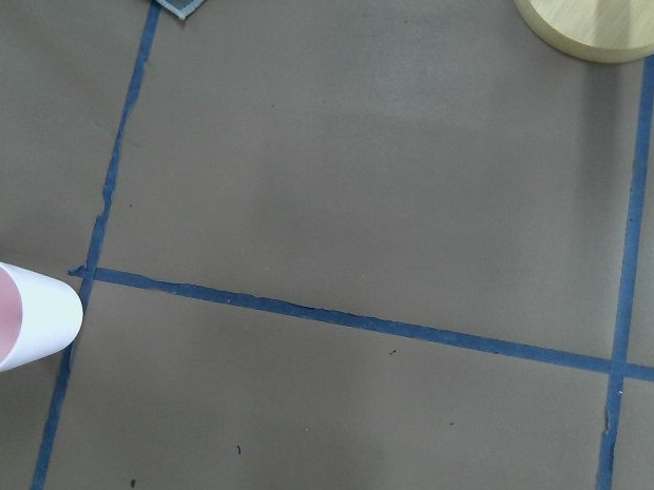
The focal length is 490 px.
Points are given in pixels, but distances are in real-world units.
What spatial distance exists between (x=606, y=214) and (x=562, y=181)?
39 mm

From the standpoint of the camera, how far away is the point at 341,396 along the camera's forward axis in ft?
1.167

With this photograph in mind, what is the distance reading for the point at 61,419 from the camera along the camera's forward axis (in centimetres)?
36.7

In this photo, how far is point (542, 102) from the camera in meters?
0.374

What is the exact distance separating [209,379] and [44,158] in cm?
22.3

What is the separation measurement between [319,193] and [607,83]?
0.236m

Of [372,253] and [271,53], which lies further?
[271,53]

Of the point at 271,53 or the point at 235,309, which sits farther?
the point at 271,53

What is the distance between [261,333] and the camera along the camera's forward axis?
1.199ft

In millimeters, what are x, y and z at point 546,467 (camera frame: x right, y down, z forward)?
(154, 156, 341)

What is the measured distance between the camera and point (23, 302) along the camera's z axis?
296 millimetres

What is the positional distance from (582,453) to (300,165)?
0.292 m

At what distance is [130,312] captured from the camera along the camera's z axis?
14.73 inches

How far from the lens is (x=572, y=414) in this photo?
0.344 m

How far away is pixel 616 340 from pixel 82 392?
1.295ft

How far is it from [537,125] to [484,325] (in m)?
0.157

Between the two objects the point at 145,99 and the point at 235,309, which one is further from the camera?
the point at 145,99

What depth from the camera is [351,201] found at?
1.226 feet

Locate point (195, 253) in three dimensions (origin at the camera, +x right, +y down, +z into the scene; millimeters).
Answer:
(-101, 7, 377)

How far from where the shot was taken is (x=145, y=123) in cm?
39.3

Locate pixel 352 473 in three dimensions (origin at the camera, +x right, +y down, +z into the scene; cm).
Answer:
(1.8, 16.4, 34.9)
